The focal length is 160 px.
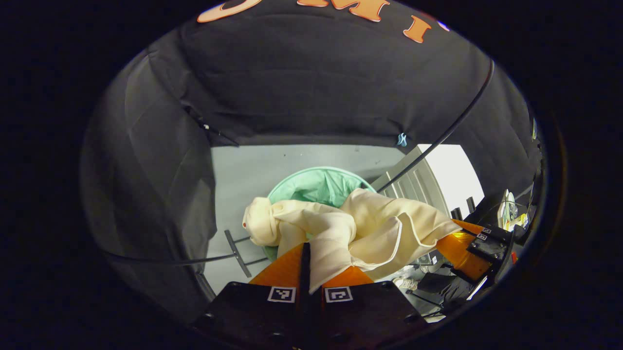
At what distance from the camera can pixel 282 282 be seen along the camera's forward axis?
7.8cm

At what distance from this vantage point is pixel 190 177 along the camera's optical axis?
0.66 metres

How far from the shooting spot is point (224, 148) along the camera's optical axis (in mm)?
997

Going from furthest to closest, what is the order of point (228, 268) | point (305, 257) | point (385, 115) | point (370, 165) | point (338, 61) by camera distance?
1. point (370, 165)
2. point (385, 115)
3. point (228, 268)
4. point (338, 61)
5. point (305, 257)

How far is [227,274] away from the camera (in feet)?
2.07

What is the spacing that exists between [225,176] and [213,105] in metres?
0.52

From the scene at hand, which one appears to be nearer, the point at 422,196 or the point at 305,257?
the point at 305,257

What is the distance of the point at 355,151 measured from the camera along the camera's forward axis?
122.6cm

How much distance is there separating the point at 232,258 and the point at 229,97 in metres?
1.00

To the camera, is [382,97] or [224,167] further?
[224,167]

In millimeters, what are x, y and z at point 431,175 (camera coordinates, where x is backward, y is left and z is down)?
(-453, -451, -1)

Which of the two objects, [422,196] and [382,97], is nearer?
[422,196]

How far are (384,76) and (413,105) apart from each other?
31.5 centimetres

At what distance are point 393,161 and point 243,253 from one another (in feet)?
4.49

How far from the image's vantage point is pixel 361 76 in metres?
0.59

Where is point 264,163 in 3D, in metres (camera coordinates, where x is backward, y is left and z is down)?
(-1.006, 0.311, -0.094)

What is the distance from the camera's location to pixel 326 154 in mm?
1169

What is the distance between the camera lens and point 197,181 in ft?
2.38

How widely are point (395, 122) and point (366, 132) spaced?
23.4 centimetres

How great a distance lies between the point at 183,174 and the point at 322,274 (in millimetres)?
850

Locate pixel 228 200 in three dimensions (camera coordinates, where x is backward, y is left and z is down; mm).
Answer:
(-868, 516, 175)

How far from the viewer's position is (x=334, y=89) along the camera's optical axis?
68.0cm

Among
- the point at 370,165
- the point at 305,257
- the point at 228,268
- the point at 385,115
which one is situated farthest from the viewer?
the point at 370,165
